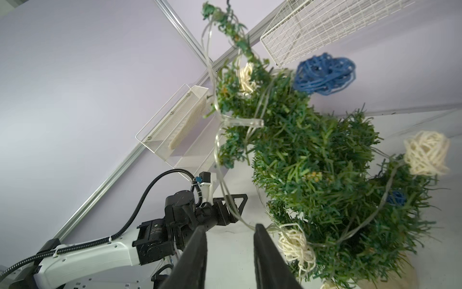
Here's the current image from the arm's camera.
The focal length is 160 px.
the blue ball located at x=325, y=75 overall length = 1.3 in
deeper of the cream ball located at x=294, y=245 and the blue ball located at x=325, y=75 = the cream ball
